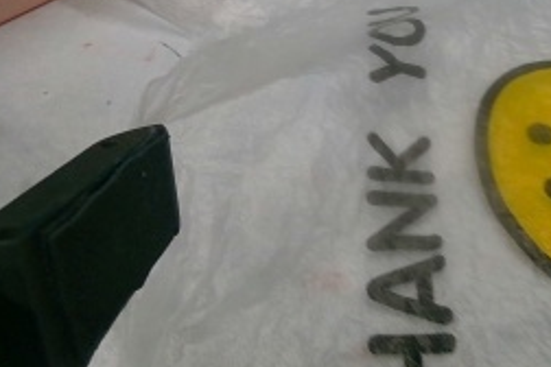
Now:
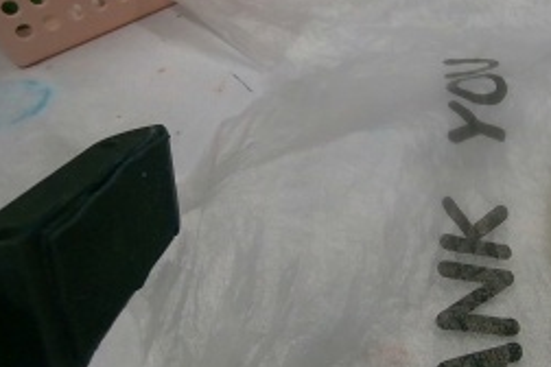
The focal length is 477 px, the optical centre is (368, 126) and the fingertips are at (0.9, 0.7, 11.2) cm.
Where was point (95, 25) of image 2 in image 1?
[11, 4]
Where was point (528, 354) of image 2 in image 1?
[450, 263]
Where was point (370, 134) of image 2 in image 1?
[294, 80]
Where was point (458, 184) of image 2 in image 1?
[381, 120]
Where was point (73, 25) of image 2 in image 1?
out of view
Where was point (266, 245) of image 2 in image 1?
[197, 190]
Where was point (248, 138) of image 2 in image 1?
[174, 95]
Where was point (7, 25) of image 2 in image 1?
out of view
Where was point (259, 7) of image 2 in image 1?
out of view
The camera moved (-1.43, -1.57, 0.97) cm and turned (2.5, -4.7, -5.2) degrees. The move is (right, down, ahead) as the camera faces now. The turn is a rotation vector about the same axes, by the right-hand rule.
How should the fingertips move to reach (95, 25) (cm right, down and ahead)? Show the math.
Match in image 1: (11, 4)
Lens distortion: small
Without the rotation = (11, 4) rotated by (-2.5, 4.7, 5.2) degrees = (83, 4)
Disparity in y = 4 - 25 = -21 px
Pixels from centre = 4 - 126 = -122 px
Depth = (focal length * move down - pixels from centre * move ahead) / disparity = (477 * (-1.57) - (-122) * 0.97) / (-21) = (-748.89 - (-118.34)) / (-21) = -630.55 / (-21) = 30.0 cm
Right of the camera ≈ -17.4 cm
Down from the camera ≈ -6.4 cm
From the fingertips = (right, down, depth) - fingertips = (-17.4, -6.4, 30.0) - (0.9, 0.7, 11.2) = (-18.3, -7.1, 18.8) cm
Would the fingertips close on that exact spot? no
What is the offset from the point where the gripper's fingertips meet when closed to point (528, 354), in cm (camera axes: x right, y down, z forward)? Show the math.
Match in image 1: (450, 263)
Lens distortion: small
Without the rotation = (450, 263) rotated by (-2.5, 4.7, 5.2) degrees = (478, 297)
Disparity in y = 297 - 354 = -57 px
Pixels from centre = 297 - 126 = 171 px
Depth = (focal length * move down - pixels from centre * move ahead) / disparity = (477 * (-1.57) - 171 * 0.97) / (-57) = (-748.89 - 165.87) / (-57) = -914.76 / (-57) = 16.0 cm
Right of the camera = (x - centre x) * depth / focal length = (528 - 368) * 16.0 / 477 = 5.4 cm
Down from the camera = (y - centre y) * depth / focal length = (354 - 126) * 16.0 / 477 = 7.6 cm
From the fingertips = (right, down, depth) - fingertips = (5.4, 7.6, 16.0) - (0.9, 0.7, 11.2) = (4.5, 6.9, 4.8) cm
Would the fingertips close on that exact spot? no
